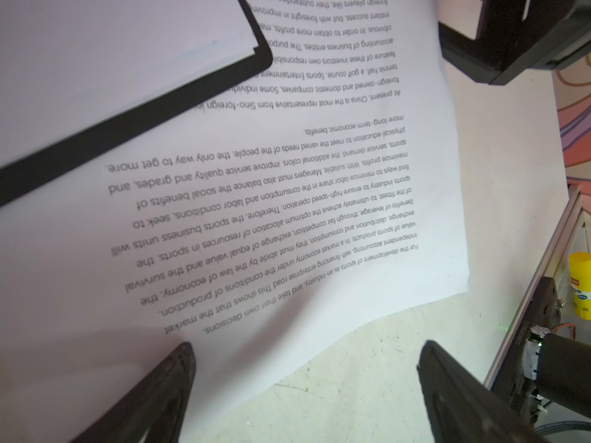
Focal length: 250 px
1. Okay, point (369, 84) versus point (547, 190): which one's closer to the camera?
point (369, 84)
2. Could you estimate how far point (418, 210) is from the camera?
about 7 in
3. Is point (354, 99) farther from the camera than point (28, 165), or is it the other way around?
point (354, 99)
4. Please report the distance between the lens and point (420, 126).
about 7 in
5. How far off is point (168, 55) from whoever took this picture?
about 4 in
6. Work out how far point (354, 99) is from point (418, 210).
about 3 in
